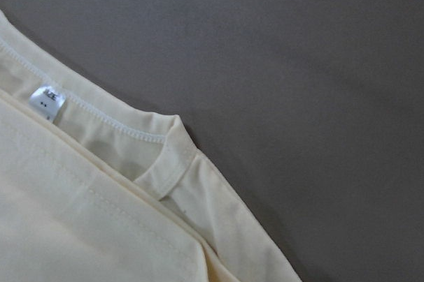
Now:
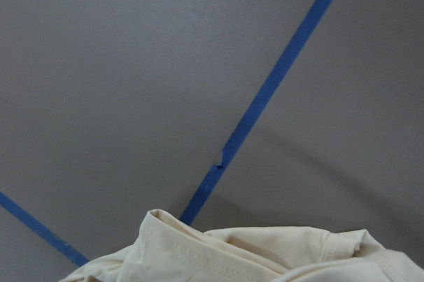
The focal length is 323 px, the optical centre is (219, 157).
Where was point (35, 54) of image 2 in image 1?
out of view
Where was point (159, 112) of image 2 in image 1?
out of view
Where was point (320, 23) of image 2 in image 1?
out of view
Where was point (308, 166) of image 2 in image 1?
out of view
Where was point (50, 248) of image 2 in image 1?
out of view
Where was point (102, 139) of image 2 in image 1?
out of view
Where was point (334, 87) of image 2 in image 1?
out of view
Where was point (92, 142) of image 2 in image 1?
out of view
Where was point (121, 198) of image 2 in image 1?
out of view
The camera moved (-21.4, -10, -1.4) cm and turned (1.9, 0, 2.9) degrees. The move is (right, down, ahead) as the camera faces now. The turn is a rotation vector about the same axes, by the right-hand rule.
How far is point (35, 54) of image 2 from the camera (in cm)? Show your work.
Same point in image 1: out of view, so can't triangulate
Estimated depth: about 27.0 cm
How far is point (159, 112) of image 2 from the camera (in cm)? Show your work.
Same point in image 1: out of view, so can't triangulate
Estimated depth: about 24.5 cm
